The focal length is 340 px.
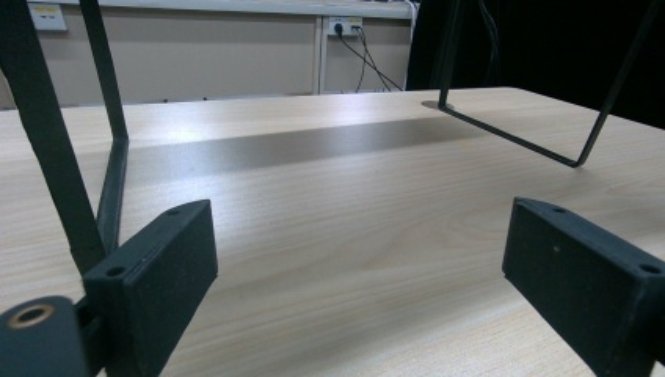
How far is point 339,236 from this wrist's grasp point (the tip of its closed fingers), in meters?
0.157

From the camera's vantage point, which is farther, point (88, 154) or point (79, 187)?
point (88, 154)

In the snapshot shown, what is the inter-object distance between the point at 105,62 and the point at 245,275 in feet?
0.967

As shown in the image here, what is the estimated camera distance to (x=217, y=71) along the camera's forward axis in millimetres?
1387

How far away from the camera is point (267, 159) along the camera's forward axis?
382 mm

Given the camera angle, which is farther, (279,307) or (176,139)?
(176,139)

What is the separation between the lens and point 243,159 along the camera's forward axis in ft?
1.243

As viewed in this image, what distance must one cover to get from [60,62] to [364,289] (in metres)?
1.481

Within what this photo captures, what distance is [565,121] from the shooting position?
58.2 centimetres

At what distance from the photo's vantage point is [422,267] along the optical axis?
0.240 metres

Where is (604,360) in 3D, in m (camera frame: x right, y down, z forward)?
(0.055, 0.035, 0.069)

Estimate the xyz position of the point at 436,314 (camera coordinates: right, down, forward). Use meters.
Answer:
(0.063, 0.076, 0.205)

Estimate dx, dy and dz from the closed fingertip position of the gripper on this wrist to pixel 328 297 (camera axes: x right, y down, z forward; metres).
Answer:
(-0.012, 0.060, 0.099)

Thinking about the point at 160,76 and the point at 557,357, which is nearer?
the point at 557,357

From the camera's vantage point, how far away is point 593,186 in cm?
37.1

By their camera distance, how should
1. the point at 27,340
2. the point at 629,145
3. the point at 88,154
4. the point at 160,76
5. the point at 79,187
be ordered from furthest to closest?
1. the point at 160,76
2. the point at 629,145
3. the point at 88,154
4. the point at 79,187
5. the point at 27,340

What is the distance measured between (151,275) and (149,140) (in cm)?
40.1

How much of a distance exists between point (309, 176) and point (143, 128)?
9.92 inches

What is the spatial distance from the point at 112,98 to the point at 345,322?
35.8 cm

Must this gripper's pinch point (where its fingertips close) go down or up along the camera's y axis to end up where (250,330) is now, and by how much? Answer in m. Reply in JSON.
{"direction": "down", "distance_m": 0.071}

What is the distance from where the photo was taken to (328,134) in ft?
1.515

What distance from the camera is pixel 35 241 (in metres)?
0.243

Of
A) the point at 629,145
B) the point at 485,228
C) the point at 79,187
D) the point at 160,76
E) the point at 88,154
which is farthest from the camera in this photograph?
the point at 160,76

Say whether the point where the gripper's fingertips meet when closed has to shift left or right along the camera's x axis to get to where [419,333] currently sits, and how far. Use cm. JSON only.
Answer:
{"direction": "right", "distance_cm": 4.0}

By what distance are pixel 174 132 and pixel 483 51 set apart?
1.239 m

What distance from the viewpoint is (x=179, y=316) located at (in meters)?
0.074

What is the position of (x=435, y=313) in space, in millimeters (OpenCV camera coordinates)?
(62, 75, 206)
